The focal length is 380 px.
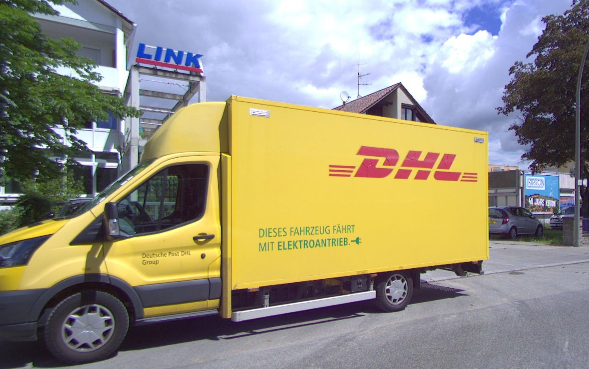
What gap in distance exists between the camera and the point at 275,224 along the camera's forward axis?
472 centimetres

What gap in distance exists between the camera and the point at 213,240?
4437mm

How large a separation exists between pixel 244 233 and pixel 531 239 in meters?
15.2

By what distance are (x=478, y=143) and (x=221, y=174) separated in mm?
4511

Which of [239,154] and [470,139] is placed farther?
[470,139]

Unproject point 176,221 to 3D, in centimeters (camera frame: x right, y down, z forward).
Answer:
(-128, 39, 429)

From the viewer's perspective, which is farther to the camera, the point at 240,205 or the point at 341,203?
the point at 341,203

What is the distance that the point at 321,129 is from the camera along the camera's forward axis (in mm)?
5012

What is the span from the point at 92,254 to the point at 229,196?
1440mm

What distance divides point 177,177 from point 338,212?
8.42 ft

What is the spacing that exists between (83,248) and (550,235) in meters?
19.1

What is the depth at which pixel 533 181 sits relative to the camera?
30.6 metres

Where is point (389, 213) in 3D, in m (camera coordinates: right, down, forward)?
(1.38, 0.40, 5.49)

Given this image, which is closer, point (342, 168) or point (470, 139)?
point (342, 168)

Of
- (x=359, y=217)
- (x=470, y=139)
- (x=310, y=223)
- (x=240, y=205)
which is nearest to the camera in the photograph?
(x=240, y=205)

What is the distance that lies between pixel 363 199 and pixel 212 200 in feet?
6.82

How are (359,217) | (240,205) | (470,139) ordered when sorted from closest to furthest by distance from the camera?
1. (240,205)
2. (359,217)
3. (470,139)

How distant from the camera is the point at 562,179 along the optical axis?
108 feet

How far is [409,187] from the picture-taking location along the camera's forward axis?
5.70m

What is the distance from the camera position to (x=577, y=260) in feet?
33.8

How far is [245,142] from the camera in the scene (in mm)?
4547

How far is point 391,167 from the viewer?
18.1ft

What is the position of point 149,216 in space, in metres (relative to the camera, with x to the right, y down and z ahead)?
(-1.55, 0.33, 4.27)
